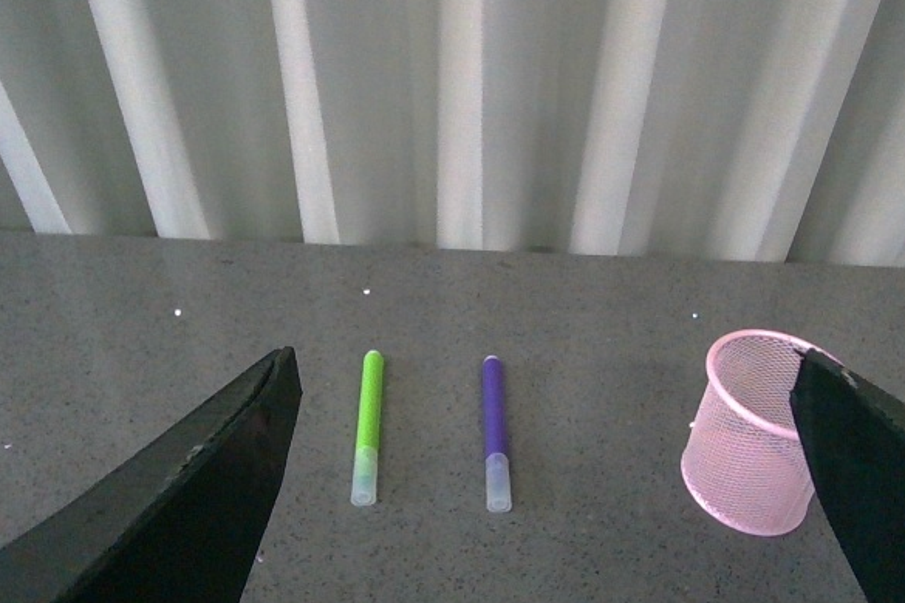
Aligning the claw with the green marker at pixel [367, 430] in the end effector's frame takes 89 millimetres left and 258 millimetres down.
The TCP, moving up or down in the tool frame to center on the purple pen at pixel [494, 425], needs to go 263 millimetres down.
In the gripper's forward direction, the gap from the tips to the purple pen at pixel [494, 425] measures 241 millimetres.
